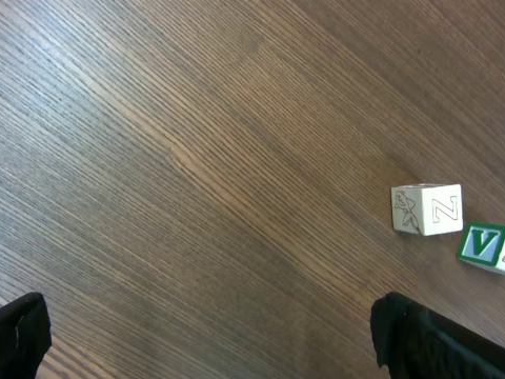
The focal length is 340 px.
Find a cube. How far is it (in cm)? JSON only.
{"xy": [427, 206], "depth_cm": 21.2}
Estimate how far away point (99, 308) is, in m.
0.204
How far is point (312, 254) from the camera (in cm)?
23.0
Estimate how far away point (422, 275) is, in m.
0.248
